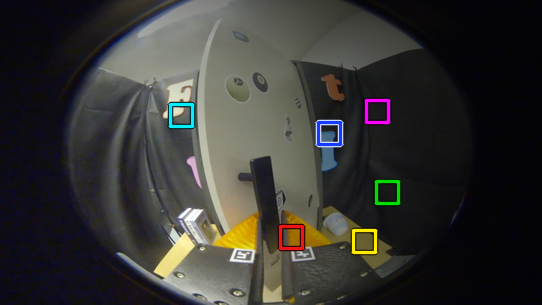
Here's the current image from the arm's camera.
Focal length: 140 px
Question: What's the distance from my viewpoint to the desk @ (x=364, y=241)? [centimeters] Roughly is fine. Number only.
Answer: 40

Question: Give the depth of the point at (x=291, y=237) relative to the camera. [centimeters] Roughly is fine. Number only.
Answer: 9

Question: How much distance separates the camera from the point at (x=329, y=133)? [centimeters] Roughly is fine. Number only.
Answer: 78

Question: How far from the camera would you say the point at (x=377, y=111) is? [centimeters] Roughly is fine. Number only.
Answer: 70

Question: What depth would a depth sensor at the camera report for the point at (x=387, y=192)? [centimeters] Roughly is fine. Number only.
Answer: 68

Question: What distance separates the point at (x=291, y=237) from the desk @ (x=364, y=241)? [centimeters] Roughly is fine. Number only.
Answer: 61

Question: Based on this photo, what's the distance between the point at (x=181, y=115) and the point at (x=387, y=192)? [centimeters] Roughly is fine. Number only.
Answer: 144

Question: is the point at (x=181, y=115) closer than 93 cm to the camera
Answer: yes

